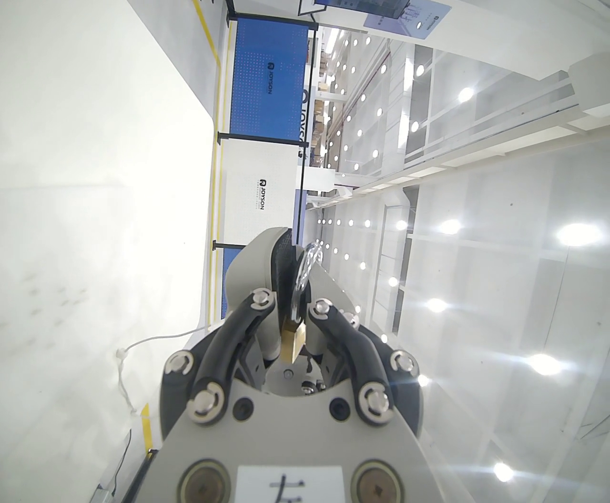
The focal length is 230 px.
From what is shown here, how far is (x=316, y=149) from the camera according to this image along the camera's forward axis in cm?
759.4

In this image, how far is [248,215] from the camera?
3205 mm

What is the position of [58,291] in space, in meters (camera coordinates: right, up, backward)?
(-0.222, -0.037, -0.198)

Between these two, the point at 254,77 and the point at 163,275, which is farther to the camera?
the point at 254,77

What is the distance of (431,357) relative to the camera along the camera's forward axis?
564.8cm

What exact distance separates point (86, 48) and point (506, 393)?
265.67 inches

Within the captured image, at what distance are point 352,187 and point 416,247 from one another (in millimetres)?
2823

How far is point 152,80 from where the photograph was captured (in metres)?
0.300

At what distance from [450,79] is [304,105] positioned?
12.773 ft

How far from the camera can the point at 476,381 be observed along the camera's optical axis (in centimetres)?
471.6

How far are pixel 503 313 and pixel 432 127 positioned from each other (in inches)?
166.91

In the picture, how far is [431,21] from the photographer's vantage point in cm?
230.9

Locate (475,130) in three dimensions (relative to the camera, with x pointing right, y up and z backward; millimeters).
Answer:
(3559, 2413, -4282)

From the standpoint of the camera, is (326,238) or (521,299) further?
(326,238)

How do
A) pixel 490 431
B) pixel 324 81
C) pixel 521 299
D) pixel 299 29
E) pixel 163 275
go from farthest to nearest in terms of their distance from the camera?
1. pixel 324 81
2. pixel 490 431
3. pixel 521 299
4. pixel 299 29
5. pixel 163 275

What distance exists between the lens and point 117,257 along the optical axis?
0.281 meters

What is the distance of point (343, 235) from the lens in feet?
25.788

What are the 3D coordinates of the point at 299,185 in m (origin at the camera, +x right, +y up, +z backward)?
(0.039, 0.937, -3.186)

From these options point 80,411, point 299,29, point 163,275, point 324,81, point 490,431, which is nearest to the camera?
point 80,411

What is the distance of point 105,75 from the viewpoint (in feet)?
0.707

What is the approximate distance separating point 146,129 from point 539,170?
576.4 centimetres

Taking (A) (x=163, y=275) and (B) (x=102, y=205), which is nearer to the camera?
(B) (x=102, y=205)

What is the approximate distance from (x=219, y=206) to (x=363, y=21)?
2944 mm
